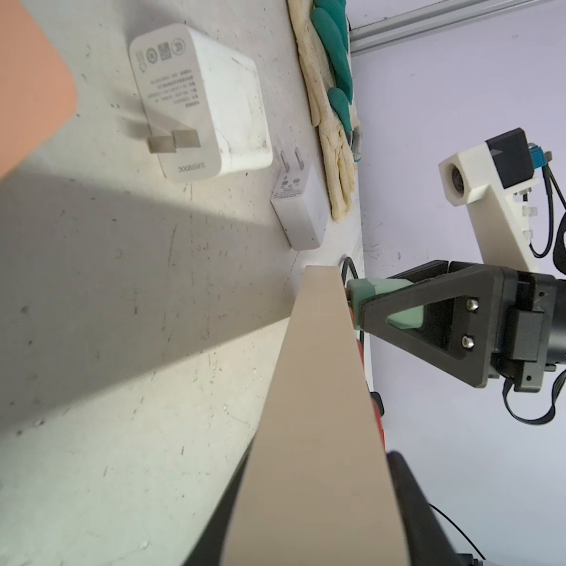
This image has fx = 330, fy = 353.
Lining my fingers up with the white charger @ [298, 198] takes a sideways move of 2 cm left.
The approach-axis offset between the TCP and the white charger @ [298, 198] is 17 cm.
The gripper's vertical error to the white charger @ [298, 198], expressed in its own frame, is 4 cm up.
